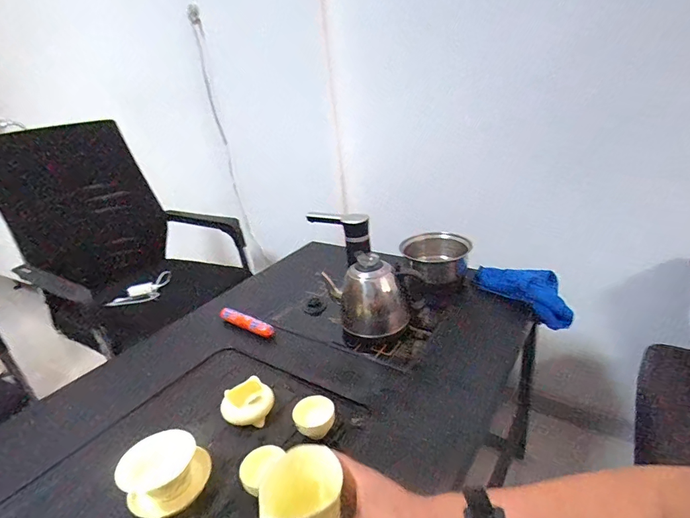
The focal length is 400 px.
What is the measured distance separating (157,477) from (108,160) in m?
1.275

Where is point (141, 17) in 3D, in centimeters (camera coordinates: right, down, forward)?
(-84.5, -100.2, 164.3)

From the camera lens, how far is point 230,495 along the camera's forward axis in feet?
1.684

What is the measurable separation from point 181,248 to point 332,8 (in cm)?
104.7

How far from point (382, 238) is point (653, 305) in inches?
30.76

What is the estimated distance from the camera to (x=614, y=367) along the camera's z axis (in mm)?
1027

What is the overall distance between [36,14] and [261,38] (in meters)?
1.297

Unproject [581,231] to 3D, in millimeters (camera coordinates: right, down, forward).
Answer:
(517, -60, 865)

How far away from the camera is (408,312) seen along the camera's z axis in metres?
0.824

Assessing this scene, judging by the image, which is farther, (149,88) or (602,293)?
(149,88)

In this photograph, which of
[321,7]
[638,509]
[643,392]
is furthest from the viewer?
[321,7]

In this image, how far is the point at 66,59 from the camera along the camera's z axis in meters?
2.053

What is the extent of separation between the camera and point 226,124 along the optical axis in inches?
62.01

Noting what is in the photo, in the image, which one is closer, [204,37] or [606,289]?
[606,289]

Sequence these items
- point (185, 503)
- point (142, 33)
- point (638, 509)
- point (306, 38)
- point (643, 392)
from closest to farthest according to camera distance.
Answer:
1. point (638, 509)
2. point (185, 503)
3. point (643, 392)
4. point (306, 38)
5. point (142, 33)

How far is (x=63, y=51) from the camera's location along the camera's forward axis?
78.82 inches

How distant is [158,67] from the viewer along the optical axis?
1.850 m

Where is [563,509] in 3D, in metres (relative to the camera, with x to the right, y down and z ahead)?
(0.194, 0.222, 0.351)

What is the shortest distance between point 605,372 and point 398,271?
0.689m

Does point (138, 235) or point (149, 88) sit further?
point (149, 88)

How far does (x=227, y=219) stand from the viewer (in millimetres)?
1378

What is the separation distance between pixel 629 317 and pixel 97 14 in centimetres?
227.4

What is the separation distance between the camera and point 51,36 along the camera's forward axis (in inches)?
76.48
